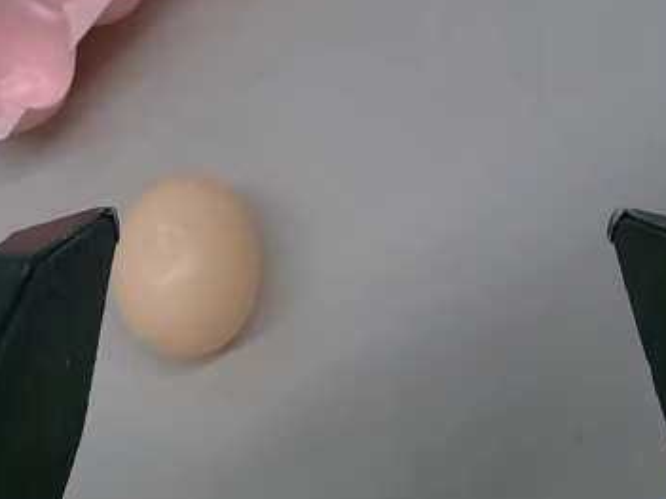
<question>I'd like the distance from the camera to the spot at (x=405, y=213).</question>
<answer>21.2 cm.</answer>
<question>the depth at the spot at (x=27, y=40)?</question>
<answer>22.2 cm.</answer>
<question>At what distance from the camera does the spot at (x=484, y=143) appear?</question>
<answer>22.4 cm.</answer>
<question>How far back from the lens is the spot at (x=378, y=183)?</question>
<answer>21.7 cm.</answer>
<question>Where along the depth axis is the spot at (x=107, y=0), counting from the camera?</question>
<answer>21.0 cm.</answer>
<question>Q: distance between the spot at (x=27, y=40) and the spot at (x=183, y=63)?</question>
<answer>4.8 cm.</answer>
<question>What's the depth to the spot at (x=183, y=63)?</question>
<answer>23.7 cm.</answer>
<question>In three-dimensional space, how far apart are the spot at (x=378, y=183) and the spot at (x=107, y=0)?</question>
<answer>9.5 cm.</answer>
